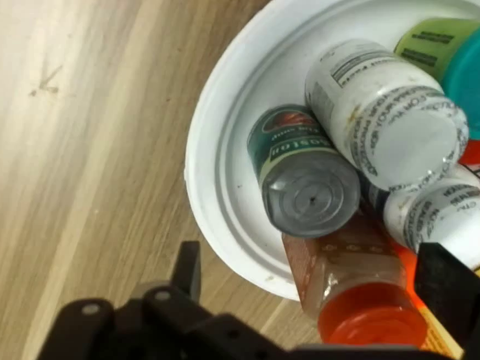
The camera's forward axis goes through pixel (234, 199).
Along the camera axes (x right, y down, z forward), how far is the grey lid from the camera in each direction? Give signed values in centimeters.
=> (3.4, -0.3, 17.3)
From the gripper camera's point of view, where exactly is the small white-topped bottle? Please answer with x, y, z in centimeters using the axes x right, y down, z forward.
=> (9.2, 0.8, 16.7)
